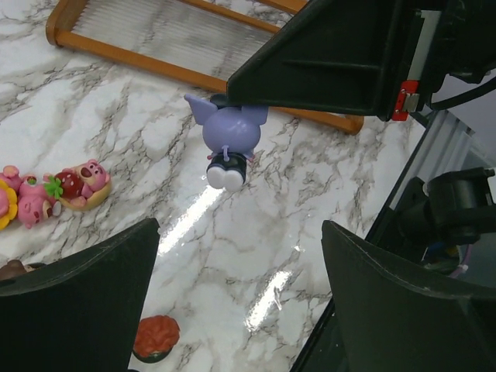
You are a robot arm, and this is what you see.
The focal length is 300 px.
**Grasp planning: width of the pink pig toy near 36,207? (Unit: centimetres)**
Approximately 4.3 cm

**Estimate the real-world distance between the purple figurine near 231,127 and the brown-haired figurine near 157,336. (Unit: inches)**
Approximately 8.9 in

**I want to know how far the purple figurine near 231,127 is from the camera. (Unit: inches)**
Approximately 7.0 in

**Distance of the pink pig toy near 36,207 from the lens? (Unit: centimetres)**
Approximately 32.5 cm

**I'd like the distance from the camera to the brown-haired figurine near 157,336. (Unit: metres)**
Approximately 0.292 m

